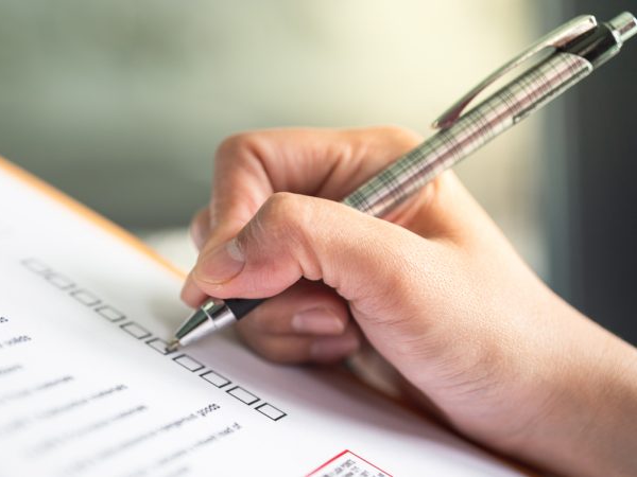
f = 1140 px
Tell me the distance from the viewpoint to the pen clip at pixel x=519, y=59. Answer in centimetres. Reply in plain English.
From the viewpoint of this photo, the pen clip at pixel x=519, y=59 is 25.4 cm away.
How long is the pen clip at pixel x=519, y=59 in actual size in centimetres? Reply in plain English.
Based on the photo, the length of the pen clip at pixel x=519, y=59 is estimated at 4.3 cm.
